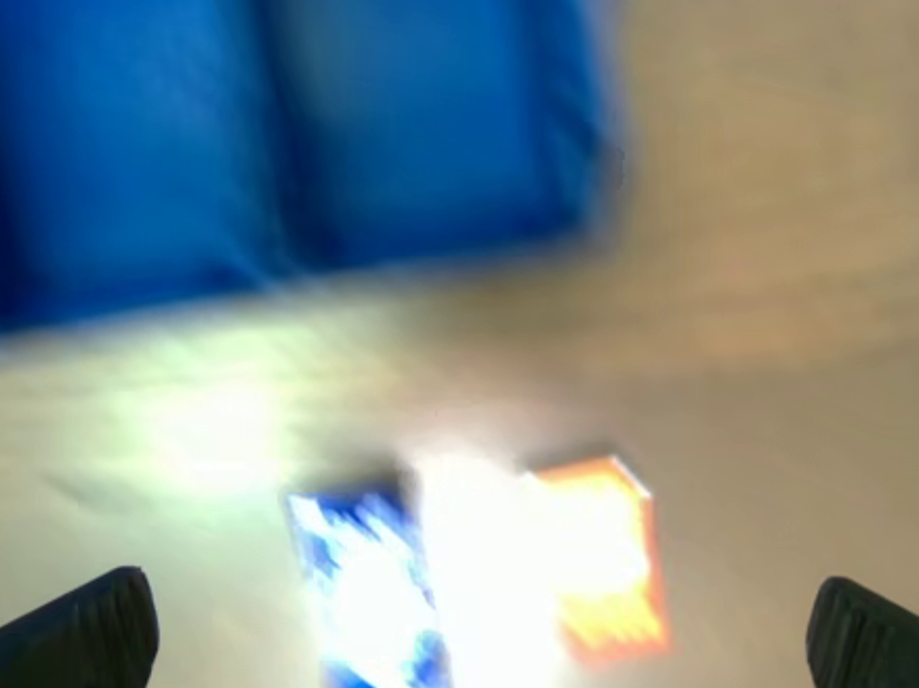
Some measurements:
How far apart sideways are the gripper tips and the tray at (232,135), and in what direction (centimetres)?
9.7 centimetres left
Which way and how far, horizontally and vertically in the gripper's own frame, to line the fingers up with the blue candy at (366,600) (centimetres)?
4.3 centimetres left; 10.8 centimetres down
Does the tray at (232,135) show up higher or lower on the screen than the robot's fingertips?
Higher
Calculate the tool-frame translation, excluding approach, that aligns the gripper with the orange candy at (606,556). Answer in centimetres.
4.6 centimetres right; 11.0 centimetres down
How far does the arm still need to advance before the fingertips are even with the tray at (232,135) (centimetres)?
Around 18.2 centimetres
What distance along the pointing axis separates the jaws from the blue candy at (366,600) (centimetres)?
Around 10.7 centimetres
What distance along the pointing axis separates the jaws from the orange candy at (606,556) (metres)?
Around 0.138 metres
